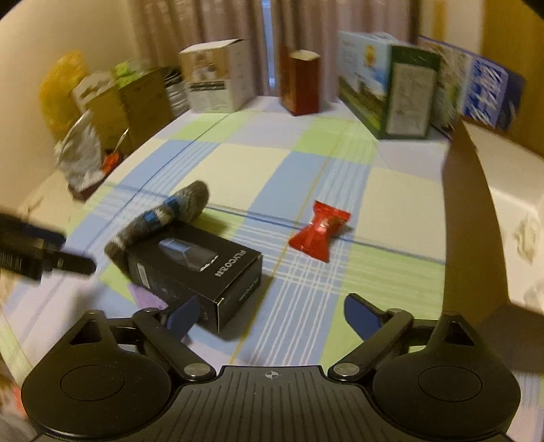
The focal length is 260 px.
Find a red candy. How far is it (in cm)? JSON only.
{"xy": [312, 240], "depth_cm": 28.3}
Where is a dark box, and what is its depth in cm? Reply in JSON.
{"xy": [184, 261], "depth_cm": 22.5}
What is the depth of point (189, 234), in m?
0.26
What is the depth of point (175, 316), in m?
0.10
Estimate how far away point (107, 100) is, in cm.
86.7
